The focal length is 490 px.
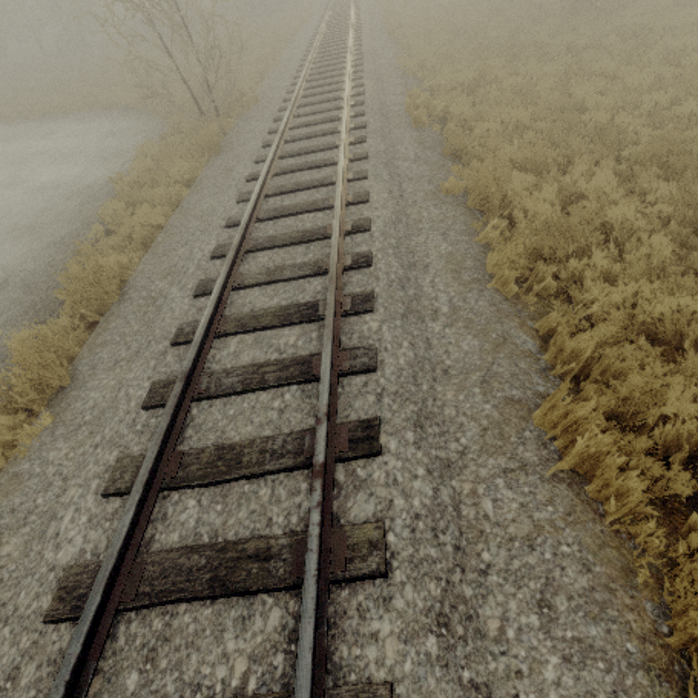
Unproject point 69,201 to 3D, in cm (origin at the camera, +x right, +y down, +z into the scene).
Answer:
(-743, -402, 1350)

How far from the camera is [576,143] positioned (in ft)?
28.4

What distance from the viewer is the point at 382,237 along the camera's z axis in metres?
7.03

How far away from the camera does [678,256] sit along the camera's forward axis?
6.29 meters

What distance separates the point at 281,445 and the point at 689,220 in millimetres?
6375

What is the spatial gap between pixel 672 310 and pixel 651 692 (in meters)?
3.95

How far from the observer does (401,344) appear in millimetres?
5285

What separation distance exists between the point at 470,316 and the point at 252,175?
6.34 m

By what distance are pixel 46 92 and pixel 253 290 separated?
28891 millimetres

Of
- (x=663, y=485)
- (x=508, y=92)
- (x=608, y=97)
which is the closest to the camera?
(x=663, y=485)

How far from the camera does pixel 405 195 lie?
26.9ft

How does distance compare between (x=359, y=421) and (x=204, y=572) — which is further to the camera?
(x=359, y=421)

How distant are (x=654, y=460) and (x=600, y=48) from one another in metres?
14.3

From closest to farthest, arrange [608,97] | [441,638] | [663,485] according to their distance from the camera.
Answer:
1. [441,638]
2. [663,485]
3. [608,97]

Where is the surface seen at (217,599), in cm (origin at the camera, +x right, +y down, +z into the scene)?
(-91, 174, 376)

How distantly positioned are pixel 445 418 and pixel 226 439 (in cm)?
207

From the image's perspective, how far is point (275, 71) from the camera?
19.0m

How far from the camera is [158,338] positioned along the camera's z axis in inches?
252

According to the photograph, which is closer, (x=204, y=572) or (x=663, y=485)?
(x=204, y=572)

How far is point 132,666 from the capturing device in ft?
11.8

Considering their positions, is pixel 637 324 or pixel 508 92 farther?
pixel 508 92

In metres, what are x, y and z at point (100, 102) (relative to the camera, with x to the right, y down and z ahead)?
(-11.35, -11.44, 22.54)

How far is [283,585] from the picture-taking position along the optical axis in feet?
12.0
